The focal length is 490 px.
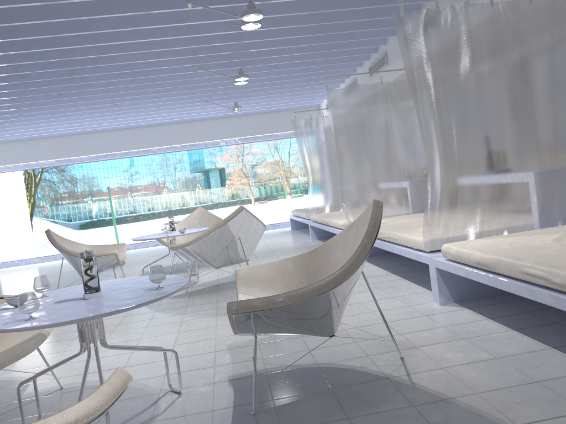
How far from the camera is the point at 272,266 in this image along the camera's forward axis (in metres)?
2.64

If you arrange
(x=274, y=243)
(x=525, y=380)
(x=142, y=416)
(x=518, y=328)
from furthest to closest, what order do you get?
(x=274, y=243), (x=518, y=328), (x=142, y=416), (x=525, y=380)

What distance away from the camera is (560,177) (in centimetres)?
327

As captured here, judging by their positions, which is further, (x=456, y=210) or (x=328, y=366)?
(x=456, y=210)

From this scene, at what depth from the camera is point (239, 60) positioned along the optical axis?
5920 mm

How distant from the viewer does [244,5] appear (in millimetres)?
4495

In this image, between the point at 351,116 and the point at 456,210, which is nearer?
the point at 456,210

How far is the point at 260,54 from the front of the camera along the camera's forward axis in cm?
592

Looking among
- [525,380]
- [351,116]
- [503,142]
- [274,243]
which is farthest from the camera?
[274,243]

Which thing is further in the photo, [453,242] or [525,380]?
[453,242]

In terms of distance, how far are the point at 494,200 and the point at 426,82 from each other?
87 cm

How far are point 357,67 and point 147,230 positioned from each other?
6.77 m

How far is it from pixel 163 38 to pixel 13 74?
182 centimetres

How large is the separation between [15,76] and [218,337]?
433cm

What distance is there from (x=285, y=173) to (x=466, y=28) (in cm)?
905

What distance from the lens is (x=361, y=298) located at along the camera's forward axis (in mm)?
3532

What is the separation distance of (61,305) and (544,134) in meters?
3.01

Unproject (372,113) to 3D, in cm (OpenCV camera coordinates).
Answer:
(98, -107, 534)

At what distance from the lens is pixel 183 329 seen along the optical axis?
3.32 metres

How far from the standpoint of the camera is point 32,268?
351 inches

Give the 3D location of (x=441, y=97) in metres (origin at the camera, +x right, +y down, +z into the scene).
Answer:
(1.00, -0.72, 3.08)

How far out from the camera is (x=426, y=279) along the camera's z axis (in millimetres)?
3872

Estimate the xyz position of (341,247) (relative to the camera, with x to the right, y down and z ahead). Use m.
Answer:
(0.29, 0.18, 2.42)
